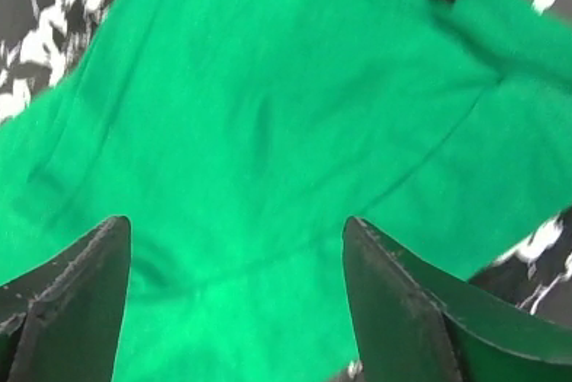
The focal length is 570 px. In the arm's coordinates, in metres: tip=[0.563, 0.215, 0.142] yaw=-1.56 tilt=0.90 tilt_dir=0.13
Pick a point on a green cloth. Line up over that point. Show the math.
Green cloth: at (275, 85)
Spot straight below the gripper: (275, 205)
Error right in the image ≈ 0.001 m
Error up in the image ≈ 0.054 m
Image right, in the arm's axes = (cos(yaw), sin(yaw)) = (cos(-1.56), sin(-1.56)) = (0.011, -1.000)
Image up, in the arm's axes = (-sin(yaw), cos(yaw)) = (1.000, 0.011)
Move = error right · image right + error up · image up = 0.001 · (0.011, -1.000) + 0.054 · (1.000, 0.011) = (0.054, 0.000) m
Goal = tip + move = (0.563, 0.215) + (0.054, 0.000) = (0.617, 0.215) m
Distance to move = √(0.054² + 0.000²) = 0.054 m
Already lined up (within 0.02 m)? 0.054 ≥ 0.02, so no
